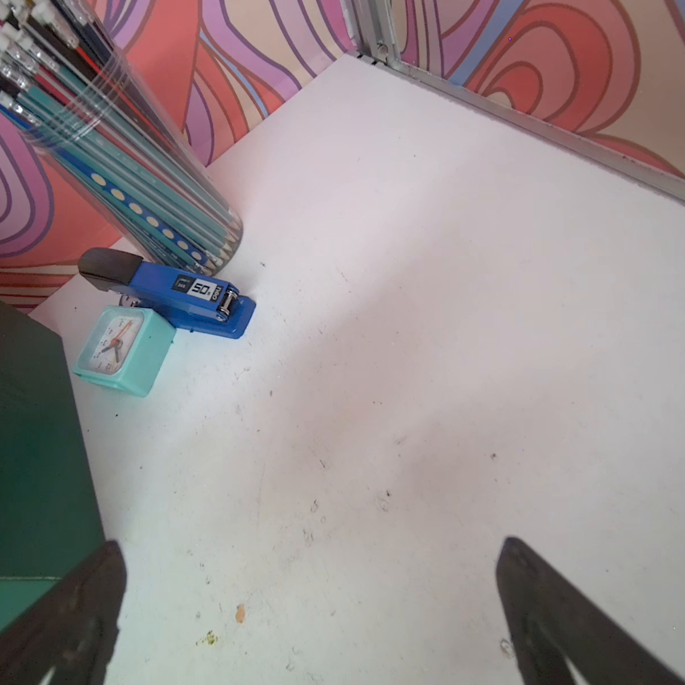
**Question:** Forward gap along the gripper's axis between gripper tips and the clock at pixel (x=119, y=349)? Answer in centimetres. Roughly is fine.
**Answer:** ~20 cm.

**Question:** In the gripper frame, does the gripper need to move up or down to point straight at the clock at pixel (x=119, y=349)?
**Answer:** Down.

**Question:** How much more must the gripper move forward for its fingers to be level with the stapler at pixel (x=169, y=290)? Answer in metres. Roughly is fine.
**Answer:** ~0.21 m.

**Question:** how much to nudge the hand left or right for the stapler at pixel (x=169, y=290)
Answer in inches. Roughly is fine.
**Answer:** 4 in left.

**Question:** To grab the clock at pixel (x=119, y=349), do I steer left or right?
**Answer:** Left.

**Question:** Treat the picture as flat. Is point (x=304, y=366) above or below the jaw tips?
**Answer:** Above.

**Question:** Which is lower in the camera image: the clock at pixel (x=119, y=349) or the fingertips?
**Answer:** The fingertips.

